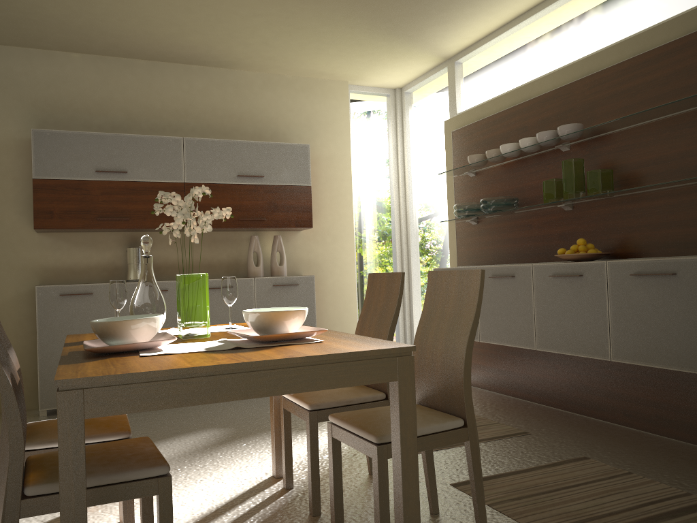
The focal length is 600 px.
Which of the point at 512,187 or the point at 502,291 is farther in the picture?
the point at 512,187

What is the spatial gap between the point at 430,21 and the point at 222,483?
3.73 meters

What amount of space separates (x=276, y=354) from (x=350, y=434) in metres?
0.60

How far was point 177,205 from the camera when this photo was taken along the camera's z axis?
2.34m

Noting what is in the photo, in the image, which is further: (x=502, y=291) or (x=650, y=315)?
(x=502, y=291)

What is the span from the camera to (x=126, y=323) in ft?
6.31

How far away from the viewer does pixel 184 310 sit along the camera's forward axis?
2316 mm

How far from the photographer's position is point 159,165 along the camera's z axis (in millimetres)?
5090

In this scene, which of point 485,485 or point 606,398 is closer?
point 485,485

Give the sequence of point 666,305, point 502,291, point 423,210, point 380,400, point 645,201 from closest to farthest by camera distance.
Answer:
1. point 380,400
2. point 666,305
3. point 645,201
4. point 502,291
5. point 423,210

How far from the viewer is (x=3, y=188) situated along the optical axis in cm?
492

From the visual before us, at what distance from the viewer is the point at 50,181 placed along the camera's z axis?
4.75m

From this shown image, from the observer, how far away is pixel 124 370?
1.56 m

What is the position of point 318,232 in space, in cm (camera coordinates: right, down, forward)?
(-30, -29, 602)

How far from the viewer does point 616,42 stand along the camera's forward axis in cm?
391

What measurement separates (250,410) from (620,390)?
8.57 feet

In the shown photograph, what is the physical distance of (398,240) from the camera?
649 cm

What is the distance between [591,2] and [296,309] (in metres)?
3.27

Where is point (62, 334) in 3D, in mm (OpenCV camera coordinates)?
(-2251, 570, 4747)

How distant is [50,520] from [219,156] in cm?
337

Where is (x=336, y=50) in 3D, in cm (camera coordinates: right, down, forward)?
(-11, -187, 533)

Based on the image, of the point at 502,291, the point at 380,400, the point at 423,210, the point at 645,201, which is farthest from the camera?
the point at 423,210

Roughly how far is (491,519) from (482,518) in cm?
25
